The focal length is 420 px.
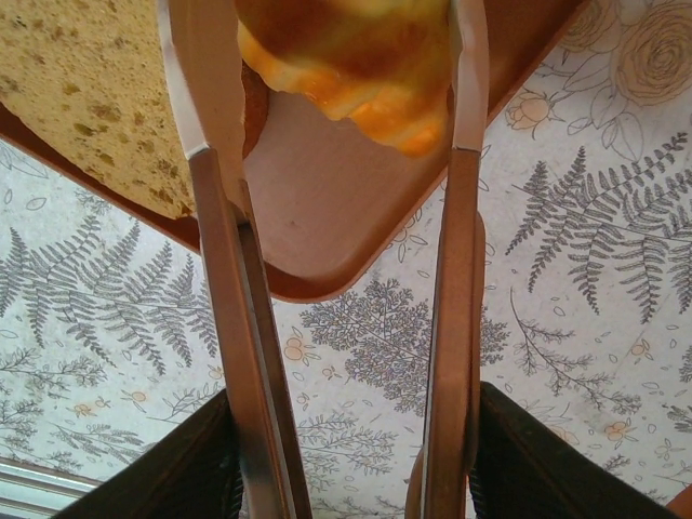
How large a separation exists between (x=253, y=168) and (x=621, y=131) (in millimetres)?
169

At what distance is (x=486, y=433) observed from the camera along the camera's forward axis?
0.260ft

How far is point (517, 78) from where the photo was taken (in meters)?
0.171

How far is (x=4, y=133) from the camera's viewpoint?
18.1 centimetres

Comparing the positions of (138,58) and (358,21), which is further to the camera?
(138,58)

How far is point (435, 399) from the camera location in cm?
7.9

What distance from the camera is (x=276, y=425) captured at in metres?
0.083

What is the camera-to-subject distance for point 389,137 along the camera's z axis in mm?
166

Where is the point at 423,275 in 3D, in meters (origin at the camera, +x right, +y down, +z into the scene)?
(0.040, 0.006, 0.225)

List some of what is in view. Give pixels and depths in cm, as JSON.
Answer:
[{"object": "brown board", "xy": [324, 217], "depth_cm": 20.7}, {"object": "golden croissant", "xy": [346, 49], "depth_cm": 13.5}, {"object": "flat tan slice", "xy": [87, 97], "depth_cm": 16.2}]

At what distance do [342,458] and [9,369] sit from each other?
0.221 meters

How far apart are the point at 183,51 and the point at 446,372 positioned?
91 millimetres

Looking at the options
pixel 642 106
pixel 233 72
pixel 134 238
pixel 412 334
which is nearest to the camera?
pixel 233 72

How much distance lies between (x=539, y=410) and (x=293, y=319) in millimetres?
168

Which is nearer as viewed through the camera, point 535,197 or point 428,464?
point 428,464

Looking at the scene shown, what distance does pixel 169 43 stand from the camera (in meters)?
0.095

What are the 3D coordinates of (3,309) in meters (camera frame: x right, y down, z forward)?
(-0.198, 0.027, 0.239)

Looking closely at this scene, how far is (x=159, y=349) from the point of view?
0.822 feet
